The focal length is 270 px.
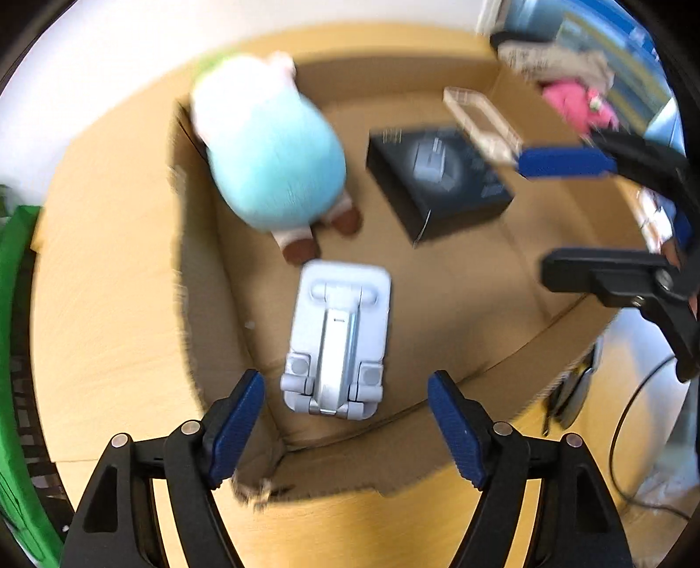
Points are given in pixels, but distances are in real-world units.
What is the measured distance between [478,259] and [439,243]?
4.2 cm

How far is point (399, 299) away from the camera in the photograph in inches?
8.58

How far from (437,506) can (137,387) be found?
1.070 ft

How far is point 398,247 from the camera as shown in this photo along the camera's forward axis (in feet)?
0.76

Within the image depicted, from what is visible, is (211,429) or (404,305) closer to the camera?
(211,429)

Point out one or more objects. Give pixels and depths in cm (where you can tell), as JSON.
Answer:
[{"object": "light wooden table", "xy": [109, 306]}, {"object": "folded white phone stand", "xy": [339, 336]}, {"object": "open cardboard box", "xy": [443, 301], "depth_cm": 22.0}, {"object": "cable", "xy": [622, 416]}, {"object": "black product box", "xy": [438, 178]}, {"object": "clear phone case", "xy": [480, 119]}]

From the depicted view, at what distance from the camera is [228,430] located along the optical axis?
73 mm

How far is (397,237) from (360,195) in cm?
5.3

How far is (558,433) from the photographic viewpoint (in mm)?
192

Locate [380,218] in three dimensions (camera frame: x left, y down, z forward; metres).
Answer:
(-0.028, -0.059, 0.238)

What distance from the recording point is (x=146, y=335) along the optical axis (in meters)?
0.22

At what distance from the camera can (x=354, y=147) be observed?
0.26 m

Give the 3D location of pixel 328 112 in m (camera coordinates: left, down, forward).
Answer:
(0.025, -0.205, 0.276)

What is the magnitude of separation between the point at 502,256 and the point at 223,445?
26.5 cm

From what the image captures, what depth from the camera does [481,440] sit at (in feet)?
0.21

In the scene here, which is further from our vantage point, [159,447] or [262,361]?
[262,361]

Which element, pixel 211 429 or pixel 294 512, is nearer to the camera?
pixel 211 429

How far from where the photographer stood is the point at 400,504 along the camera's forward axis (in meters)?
0.18
